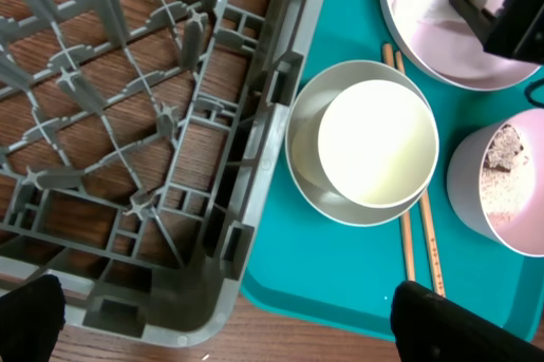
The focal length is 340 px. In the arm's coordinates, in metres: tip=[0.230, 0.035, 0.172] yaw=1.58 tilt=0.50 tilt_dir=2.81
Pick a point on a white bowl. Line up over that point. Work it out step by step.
White bowl: pixel (371, 140)
Going straight down, the gripper lands at: (187, 219)
Error right in the image ≈ 0.105 m
Error up in the image ≈ 0.056 m
Image right, in the arm's axes = (cos(yaw), sin(yaw)) = (cos(1.58), sin(1.58)) = (-0.009, 1.000)
Image up, in the arm's axes = (-sin(yaw), cos(yaw)) = (-1.000, -0.009)
Move = error right · image right + error up · image up = 0.105 · (-0.009, 1.000) + 0.056 · (-1.000, -0.009) = (-0.057, 0.104) m
Goal = tip + move = (0.230, 0.035) + (-0.057, 0.104) = (0.173, 0.139) m
Length of the move = √((-0.057)² + 0.104²) = 0.119 m
Lined up before the move (within 0.02 m)? 0.119 ≥ 0.02, so no
